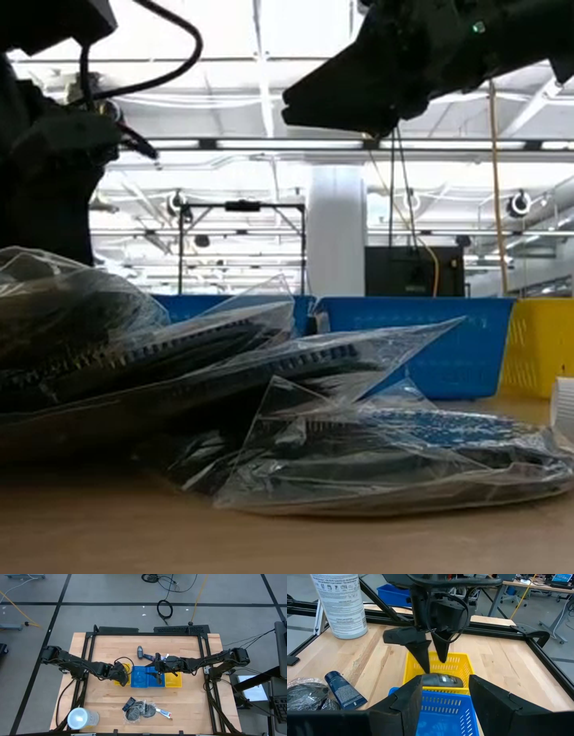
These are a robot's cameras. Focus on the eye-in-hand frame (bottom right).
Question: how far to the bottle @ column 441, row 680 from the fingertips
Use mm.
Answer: 205 mm.

